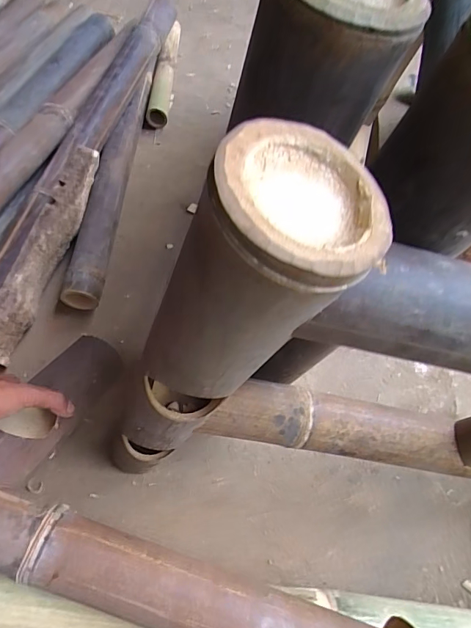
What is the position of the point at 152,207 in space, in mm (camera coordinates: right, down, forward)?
(-154, -200, 782)

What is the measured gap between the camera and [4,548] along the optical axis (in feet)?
1.10

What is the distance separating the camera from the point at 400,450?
406mm

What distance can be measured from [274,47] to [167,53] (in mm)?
823

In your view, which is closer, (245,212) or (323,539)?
(245,212)

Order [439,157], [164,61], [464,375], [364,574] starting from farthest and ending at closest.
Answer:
[164,61] > [464,375] > [364,574] > [439,157]

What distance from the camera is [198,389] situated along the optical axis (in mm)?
262

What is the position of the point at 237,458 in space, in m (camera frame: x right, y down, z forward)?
(0.002, 0.196, 0.567)

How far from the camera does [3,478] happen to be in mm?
380

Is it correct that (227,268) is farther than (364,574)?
No

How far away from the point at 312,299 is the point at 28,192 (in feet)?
2.27

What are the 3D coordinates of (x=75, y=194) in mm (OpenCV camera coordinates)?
(-236, -177, 618)

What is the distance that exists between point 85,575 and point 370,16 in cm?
41.0

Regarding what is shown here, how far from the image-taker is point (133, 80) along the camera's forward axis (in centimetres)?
75.6

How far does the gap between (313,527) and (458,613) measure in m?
0.17

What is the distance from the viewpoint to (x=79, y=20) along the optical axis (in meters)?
0.82

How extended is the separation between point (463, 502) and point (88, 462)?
494mm

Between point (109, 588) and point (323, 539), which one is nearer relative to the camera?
point (109, 588)

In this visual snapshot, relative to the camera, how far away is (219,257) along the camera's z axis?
166 millimetres

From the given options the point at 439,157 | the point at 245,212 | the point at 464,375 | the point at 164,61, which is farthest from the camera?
the point at 164,61

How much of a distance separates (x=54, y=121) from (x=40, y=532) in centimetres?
65.0

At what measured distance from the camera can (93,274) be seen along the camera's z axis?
24.33 inches

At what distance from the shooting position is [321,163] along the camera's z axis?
178 millimetres
